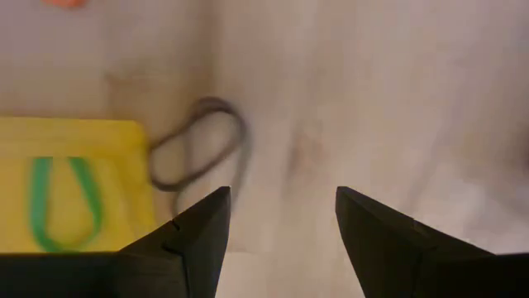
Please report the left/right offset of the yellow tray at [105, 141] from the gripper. 88 millimeters to the left
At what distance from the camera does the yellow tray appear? Around 132 millimeters
